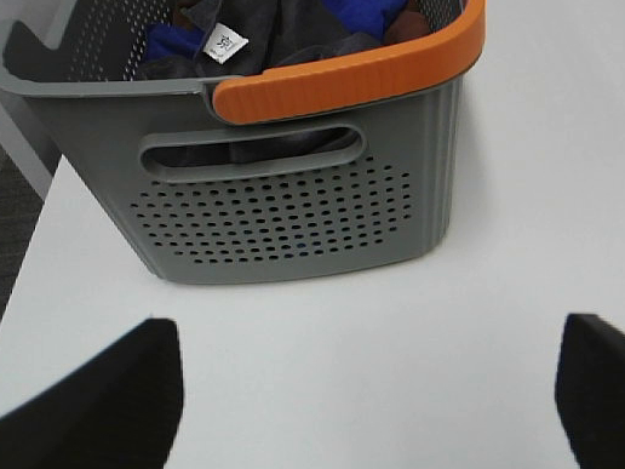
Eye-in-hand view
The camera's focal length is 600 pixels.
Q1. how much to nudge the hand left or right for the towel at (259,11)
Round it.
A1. Left 3 inches.

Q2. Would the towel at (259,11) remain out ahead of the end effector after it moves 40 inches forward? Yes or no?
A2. No.

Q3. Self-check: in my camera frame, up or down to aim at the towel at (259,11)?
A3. Up.

